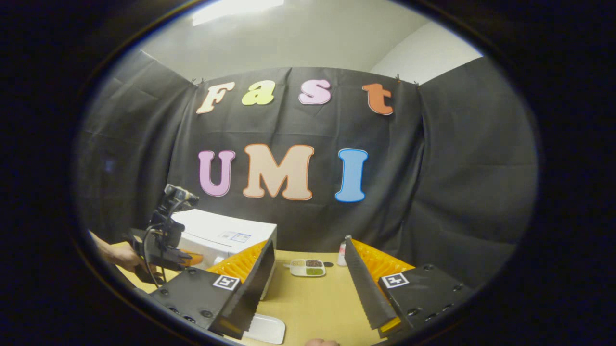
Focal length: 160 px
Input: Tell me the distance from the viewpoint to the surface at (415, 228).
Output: The camera is 635 mm from the surface at (415, 228).
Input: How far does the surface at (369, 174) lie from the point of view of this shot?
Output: About 748 mm from the camera.
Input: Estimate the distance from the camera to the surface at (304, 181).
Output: The surface at (304, 181) sits about 755 mm away.
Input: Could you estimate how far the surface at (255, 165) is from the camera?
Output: Looks like 763 mm.
